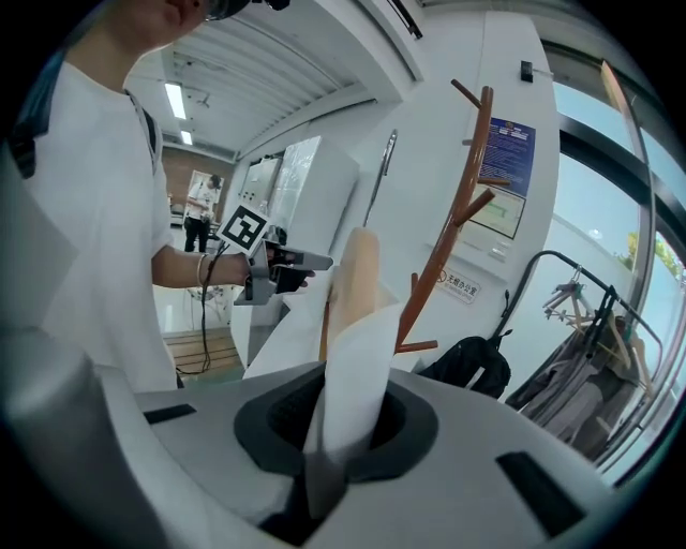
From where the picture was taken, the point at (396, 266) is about 89 cm away.
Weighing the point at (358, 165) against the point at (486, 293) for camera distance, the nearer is the point at (486, 293).
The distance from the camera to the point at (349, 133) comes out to 114 cm.
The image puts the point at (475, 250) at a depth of 60 cm.
